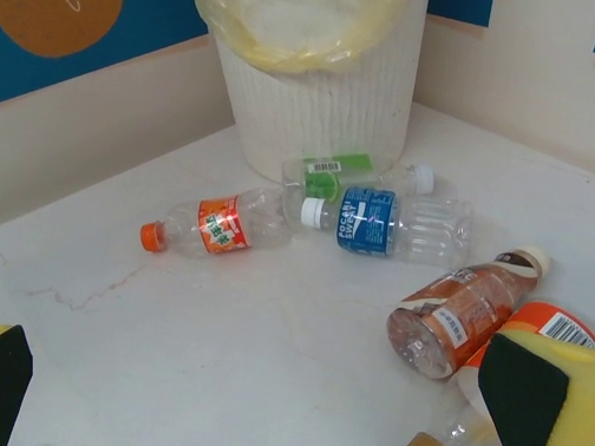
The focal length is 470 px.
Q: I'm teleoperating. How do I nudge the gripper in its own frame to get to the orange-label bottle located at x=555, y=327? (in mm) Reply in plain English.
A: Shift 203 mm to the right, 152 mm down and 166 mm forward.
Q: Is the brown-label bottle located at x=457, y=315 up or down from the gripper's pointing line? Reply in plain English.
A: To aim directly at the brown-label bottle located at x=457, y=315, the end effector must shift, in its own frame, down.
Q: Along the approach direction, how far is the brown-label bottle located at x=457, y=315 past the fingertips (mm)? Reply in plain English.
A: Close to 184 mm.
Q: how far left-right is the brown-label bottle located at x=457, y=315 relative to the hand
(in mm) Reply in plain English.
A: Looks like 146 mm to the right.
